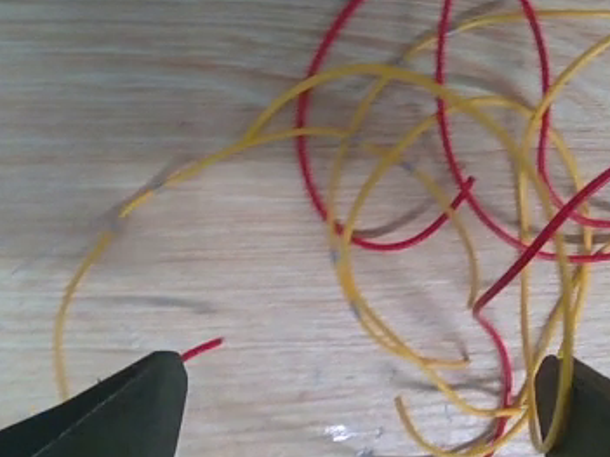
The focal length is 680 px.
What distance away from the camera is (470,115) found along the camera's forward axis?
6.43 inches

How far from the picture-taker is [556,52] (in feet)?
0.526

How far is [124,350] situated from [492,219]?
0.100 meters

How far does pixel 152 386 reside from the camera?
0.128 metres

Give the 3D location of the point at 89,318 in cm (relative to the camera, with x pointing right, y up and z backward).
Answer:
(-5.4, -2.3, -17.3)

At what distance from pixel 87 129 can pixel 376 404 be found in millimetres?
102

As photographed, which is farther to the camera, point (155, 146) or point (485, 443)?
point (485, 443)

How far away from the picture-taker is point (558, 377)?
12.5 centimetres

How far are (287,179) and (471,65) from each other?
0.166ft

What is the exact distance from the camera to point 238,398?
0.597 feet

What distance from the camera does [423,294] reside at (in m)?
0.176

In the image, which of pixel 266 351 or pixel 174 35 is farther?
pixel 266 351

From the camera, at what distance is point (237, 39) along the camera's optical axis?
6.13 inches

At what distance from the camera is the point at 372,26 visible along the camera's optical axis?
15.6 centimetres

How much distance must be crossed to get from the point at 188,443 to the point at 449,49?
0.122 metres

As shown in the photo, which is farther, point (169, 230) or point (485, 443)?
point (485, 443)

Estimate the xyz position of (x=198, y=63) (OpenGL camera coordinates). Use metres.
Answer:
(-0.023, 0.036, -0.157)
